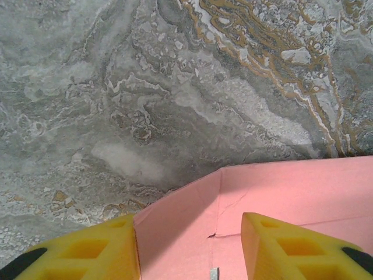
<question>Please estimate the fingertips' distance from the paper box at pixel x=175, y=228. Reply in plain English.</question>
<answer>From the fingertips, the distance to the paper box at pixel x=175, y=228 comes to 1.7 centimetres.</answer>
